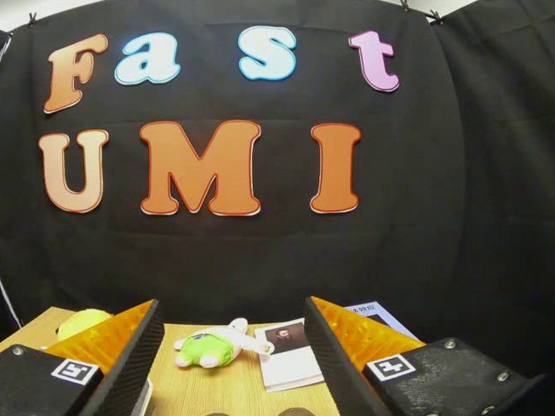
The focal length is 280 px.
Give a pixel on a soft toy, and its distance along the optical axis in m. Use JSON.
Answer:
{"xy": [216, 344], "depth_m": 0.504}

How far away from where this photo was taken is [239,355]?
60.7 cm

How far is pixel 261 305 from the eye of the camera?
84.9cm

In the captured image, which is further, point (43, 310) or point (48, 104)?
point (43, 310)

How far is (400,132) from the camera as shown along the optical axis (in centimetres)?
85.7

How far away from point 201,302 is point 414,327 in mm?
855

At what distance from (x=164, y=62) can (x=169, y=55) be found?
0.03m

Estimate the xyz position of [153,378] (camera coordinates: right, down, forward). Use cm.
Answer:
(-24.8, 44.6, 46.0)

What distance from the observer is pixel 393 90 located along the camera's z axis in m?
0.84

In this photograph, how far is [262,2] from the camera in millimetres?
733

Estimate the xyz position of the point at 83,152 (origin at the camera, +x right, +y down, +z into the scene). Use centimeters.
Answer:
(-60.9, -19.4, 71.4)

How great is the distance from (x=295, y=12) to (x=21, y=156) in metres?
1.17

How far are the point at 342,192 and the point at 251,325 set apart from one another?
536mm

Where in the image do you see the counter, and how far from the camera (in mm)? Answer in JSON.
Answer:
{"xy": [226, 389], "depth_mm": 465}

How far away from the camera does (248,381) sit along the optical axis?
1.641 ft

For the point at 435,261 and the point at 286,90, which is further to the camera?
the point at 435,261

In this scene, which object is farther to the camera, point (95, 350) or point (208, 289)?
point (208, 289)

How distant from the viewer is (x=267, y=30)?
751mm

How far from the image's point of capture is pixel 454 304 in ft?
2.90
